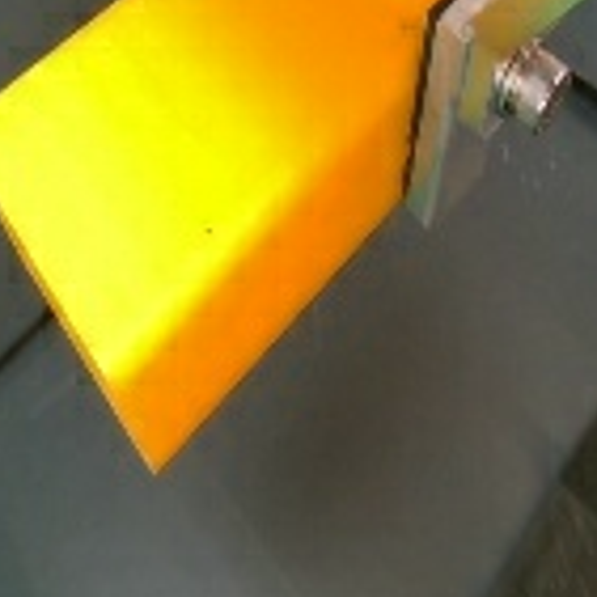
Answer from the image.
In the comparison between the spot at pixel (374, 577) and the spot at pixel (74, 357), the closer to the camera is the spot at pixel (374, 577).
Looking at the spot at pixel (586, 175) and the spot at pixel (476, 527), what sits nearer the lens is the spot at pixel (476, 527).
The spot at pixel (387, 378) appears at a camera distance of 307 mm.
